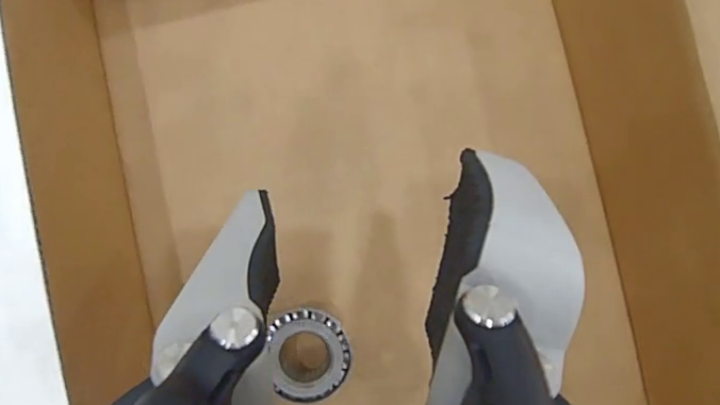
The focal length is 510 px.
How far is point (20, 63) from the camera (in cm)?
16.2
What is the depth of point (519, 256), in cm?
9.1
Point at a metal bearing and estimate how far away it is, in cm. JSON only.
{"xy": [303, 389], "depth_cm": 19.8}
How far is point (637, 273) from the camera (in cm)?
19.9
